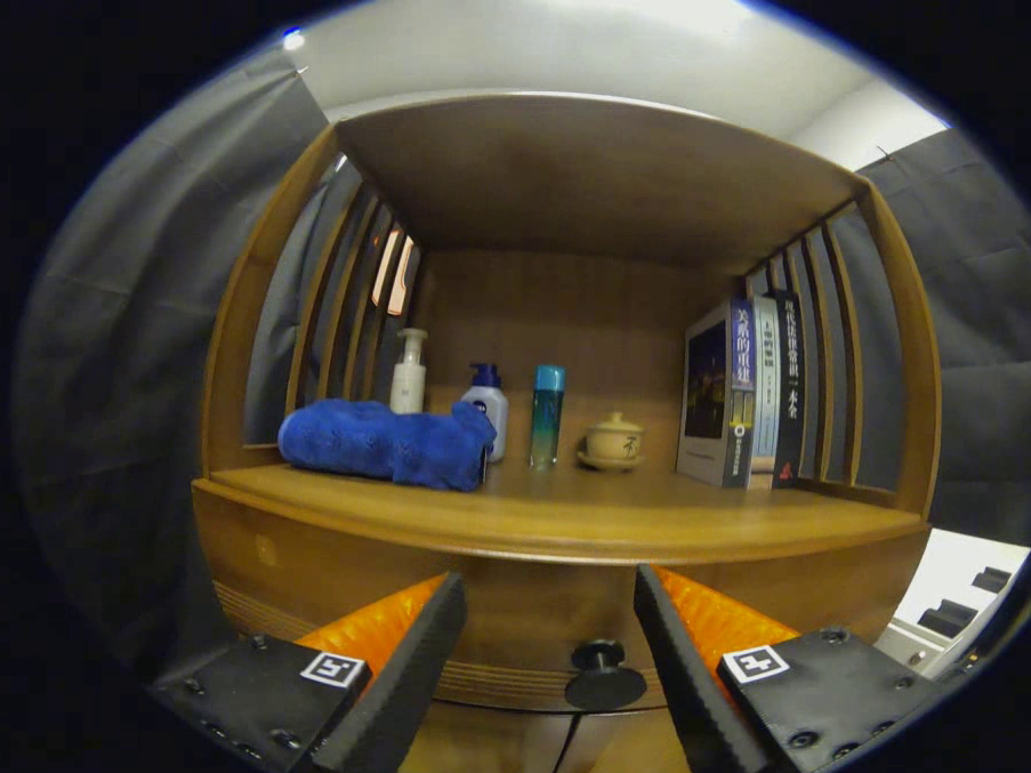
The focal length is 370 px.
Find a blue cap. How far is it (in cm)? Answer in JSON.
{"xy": [485, 375], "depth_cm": 47.0}
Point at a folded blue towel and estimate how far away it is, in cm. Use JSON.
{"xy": [386, 443], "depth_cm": 24.5}
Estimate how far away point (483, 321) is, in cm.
53.8
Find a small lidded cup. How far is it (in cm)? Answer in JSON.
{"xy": [614, 442], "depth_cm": 45.6}
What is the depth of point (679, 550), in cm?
17.3
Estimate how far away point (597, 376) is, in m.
0.54
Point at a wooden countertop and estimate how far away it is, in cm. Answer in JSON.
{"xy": [609, 520], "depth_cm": 22.2}
